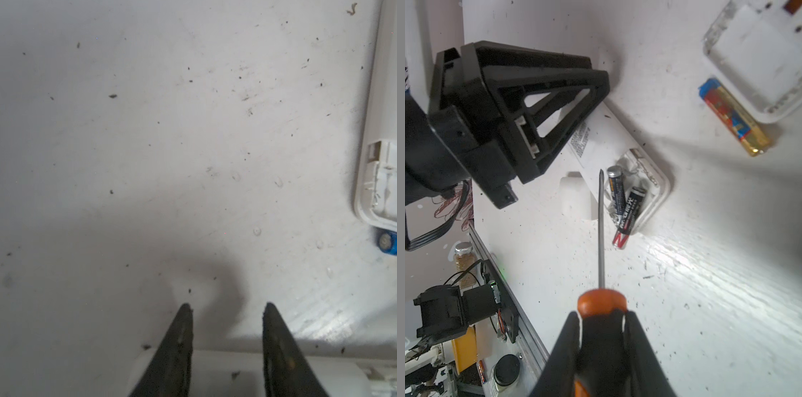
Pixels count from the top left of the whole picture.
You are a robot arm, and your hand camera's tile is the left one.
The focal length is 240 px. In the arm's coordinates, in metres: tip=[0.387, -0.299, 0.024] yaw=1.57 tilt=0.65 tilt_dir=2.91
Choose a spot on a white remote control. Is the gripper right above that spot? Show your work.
White remote control: at (238, 372)
Going straight down, the gripper lands at: (220, 307)
Error right in the picture: about 0.006 m
Error up in the picture: about -0.021 m
Picture right, in the arm's axes = (cos(yaw), sin(yaw)) = (cos(1.57), sin(1.57)) = (0.001, 1.000)
Picture up, in the arm's axes = (-sin(yaw), cos(yaw)) = (-1.000, 0.001)
Move = error right * picture right + error up * picture up = 0.006 * (0.001, 1.000) + (-0.021) * (-1.000, 0.001) = (0.021, 0.006) m
New position = tip + move = (0.387, -0.299) + (0.021, 0.006) = (0.408, -0.293) m
Distance to move = sqrt(0.021^2 + 0.006^2) = 0.022 m
Lined up (within 0.02 m)? 0.022 >= 0.02, so no
